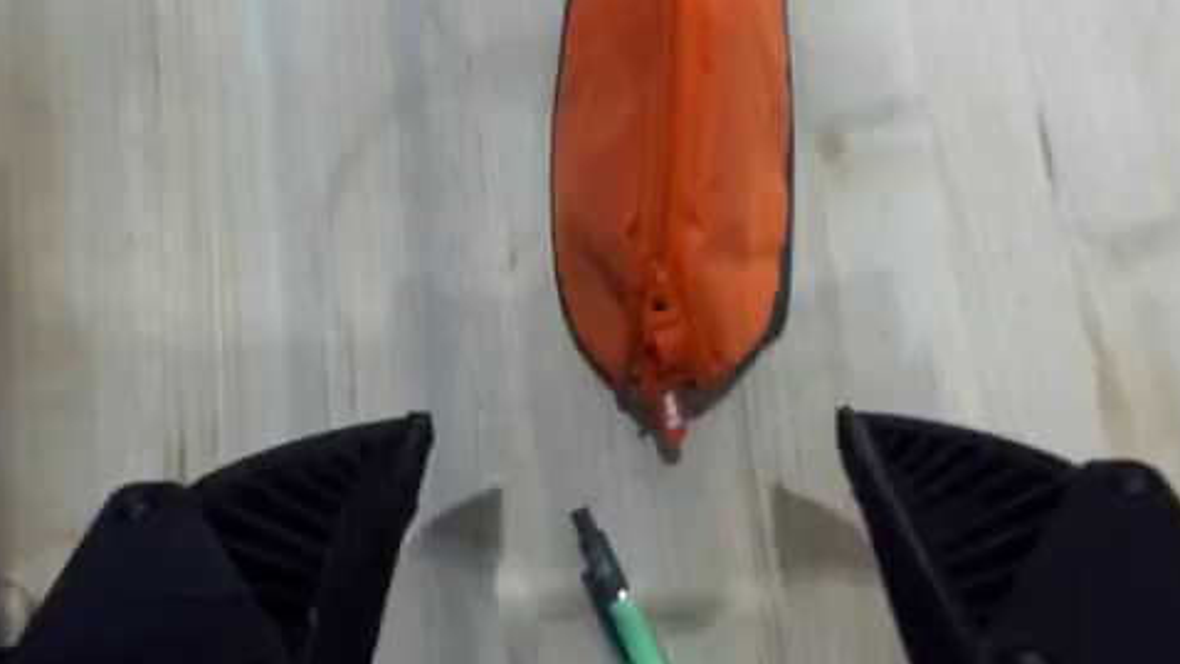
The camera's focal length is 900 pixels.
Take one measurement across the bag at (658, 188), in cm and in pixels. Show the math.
Real size ≈ 8.1 cm
Edge pixels: (551, 188), (791, 188)
Apparent size = 791 − 551 = 240 px
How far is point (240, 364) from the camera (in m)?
0.333
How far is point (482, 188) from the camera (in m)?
0.347
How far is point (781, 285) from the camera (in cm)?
32.5
